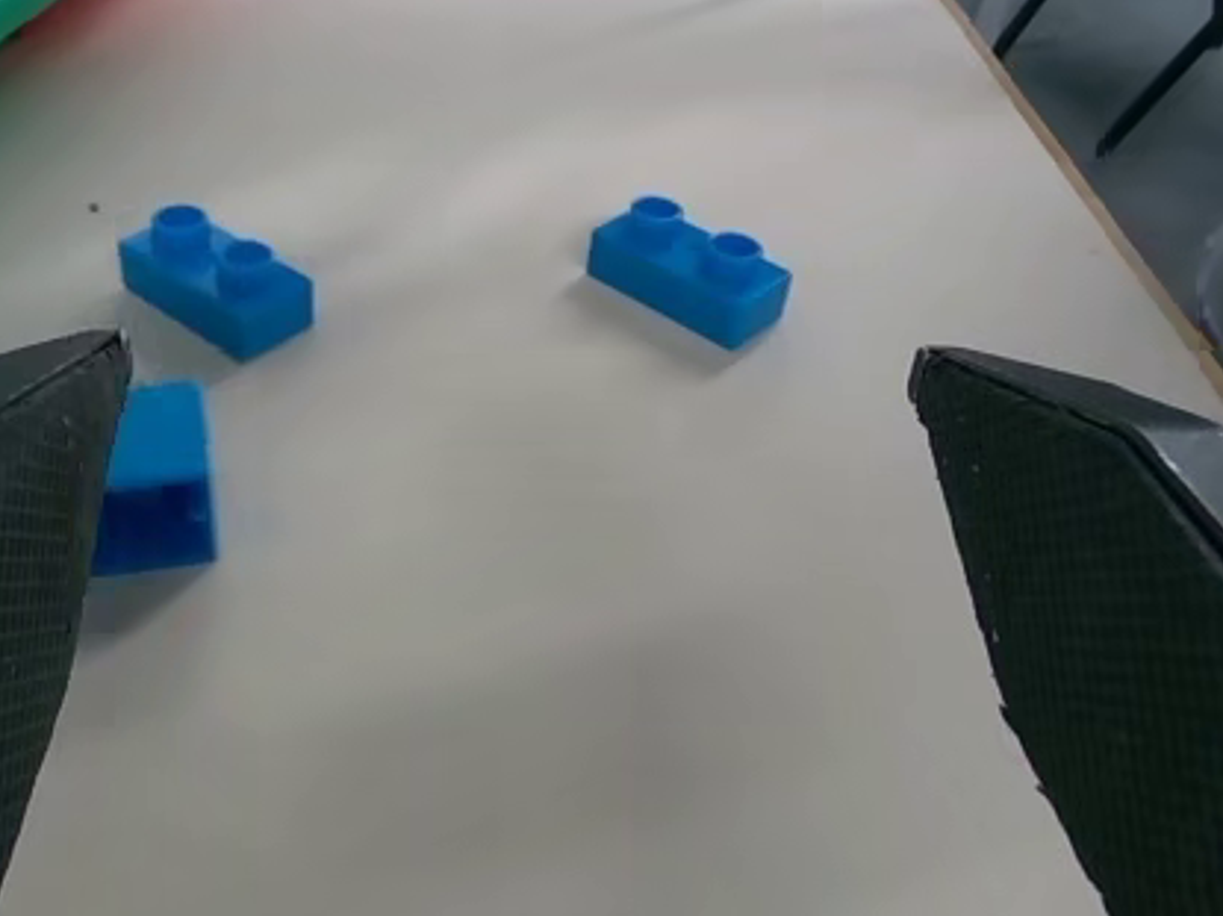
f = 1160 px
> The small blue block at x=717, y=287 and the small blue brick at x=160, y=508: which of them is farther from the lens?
The small blue block
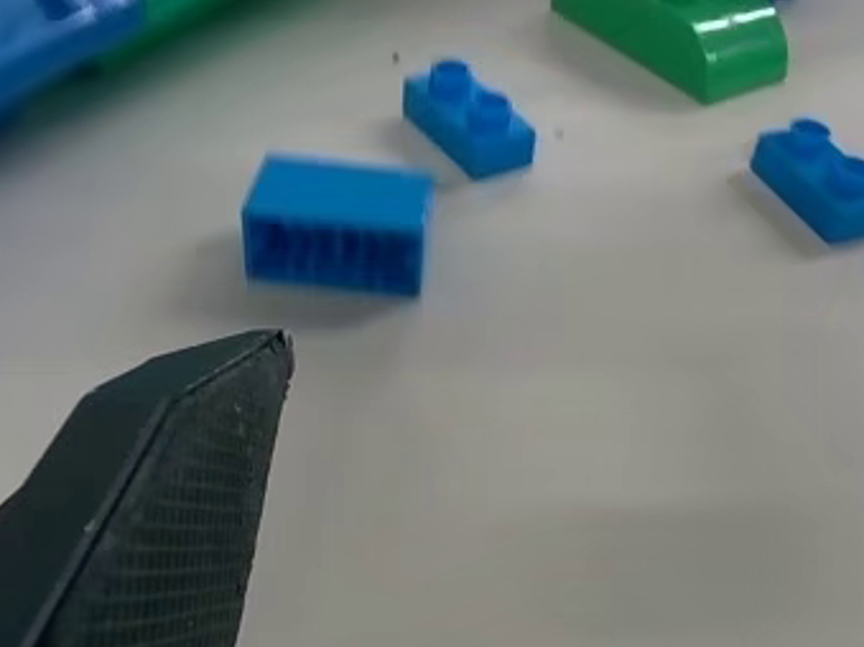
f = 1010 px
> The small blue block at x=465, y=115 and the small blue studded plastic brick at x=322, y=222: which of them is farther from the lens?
The small blue block
